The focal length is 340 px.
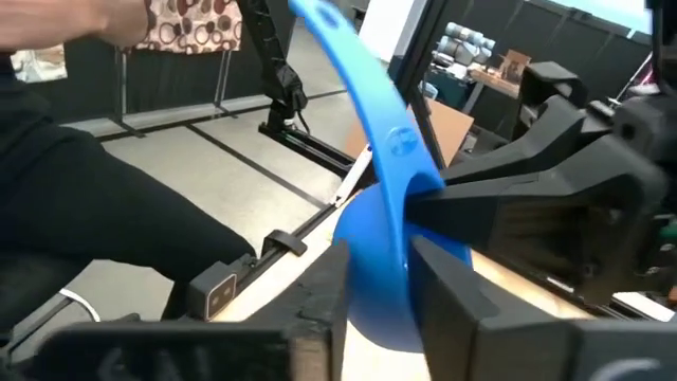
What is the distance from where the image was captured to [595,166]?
11.8 cm

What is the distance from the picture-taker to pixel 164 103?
7.506 ft

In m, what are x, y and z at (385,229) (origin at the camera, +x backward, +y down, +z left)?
(-0.108, 0.011, -0.014)

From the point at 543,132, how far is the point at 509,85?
257.4 centimetres

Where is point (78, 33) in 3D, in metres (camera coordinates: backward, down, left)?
(-0.433, -0.204, 0.335)

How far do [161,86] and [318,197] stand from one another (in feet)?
4.125

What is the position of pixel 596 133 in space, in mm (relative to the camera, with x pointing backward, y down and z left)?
(-140, -24, -106)

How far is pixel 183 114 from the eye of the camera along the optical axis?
7.975ft

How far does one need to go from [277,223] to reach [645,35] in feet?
13.533

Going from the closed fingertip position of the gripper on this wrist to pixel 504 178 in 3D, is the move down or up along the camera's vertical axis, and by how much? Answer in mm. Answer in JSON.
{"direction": "up", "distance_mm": 24}

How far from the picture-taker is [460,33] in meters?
2.343

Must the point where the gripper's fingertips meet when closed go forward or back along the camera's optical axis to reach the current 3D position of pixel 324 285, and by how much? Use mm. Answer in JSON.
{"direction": "back", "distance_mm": 37}

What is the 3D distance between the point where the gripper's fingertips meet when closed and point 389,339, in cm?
2.9

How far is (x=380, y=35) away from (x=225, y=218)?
3.556 metres

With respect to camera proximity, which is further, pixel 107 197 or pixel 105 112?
pixel 105 112

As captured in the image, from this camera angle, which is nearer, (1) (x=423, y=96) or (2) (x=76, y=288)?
(1) (x=423, y=96)

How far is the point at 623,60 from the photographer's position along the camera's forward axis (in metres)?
3.505

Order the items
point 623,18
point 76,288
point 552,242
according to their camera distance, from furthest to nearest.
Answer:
point 623,18 > point 76,288 > point 552,242

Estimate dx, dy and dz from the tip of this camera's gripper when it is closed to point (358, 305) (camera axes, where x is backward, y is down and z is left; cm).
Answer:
(0.0, 1.8, 0.5)

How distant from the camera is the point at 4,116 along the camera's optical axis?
0.539 metres

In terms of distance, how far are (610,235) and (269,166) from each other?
2.208 metres

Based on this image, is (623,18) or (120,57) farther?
(623,18)

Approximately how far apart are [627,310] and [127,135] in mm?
2319

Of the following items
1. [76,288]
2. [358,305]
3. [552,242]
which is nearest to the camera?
[358,305]

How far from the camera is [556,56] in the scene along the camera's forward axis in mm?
3711

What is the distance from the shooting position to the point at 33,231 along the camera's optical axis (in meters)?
0.550

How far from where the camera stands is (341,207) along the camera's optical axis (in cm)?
64.2
